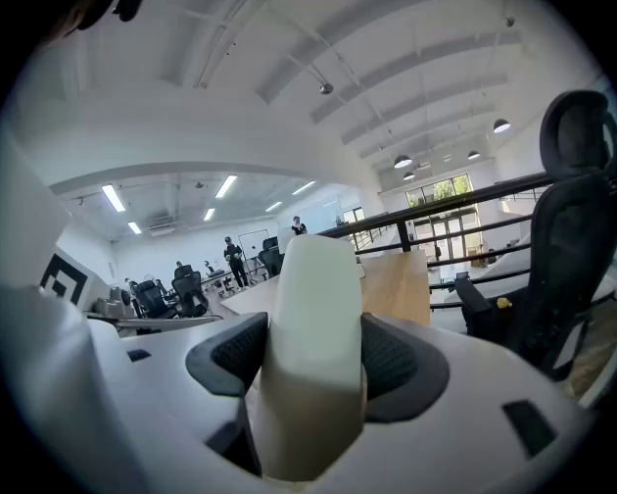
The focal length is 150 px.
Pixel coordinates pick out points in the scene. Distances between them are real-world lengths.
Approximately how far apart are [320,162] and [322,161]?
0.100 metres

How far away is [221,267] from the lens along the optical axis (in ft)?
16.780

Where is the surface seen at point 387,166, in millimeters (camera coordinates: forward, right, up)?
(4874, 3038, 3119)

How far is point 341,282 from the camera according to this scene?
0.098 meters

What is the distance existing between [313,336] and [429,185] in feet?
21.170

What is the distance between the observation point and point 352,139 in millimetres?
3698

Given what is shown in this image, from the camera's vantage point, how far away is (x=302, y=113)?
2626mm

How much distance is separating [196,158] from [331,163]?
3.033 metres

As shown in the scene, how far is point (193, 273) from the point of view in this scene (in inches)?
83.79

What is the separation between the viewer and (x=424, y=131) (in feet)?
9.887

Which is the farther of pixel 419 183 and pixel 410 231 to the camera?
pixel 410 231

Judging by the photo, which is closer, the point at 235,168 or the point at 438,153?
the point at 235,168

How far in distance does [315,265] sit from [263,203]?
6.126 metres

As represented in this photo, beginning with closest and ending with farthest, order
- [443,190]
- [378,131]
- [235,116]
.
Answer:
1. [235,116]
2. [378,131]
3. [443,190]

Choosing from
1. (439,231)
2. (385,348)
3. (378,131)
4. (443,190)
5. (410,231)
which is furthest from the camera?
(410,231)

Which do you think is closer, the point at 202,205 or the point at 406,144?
the point at 406,144

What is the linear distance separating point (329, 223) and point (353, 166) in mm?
2195

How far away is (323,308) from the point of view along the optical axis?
0.090 metres

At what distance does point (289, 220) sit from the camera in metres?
5.890

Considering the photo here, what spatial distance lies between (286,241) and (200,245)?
5.389 metres

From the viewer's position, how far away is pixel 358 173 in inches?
182.68

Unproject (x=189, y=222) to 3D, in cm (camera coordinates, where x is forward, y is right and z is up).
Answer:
(468.8, -448.7, 92.3)

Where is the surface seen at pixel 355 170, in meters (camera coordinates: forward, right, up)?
(4.518, 1.597, 2.594)
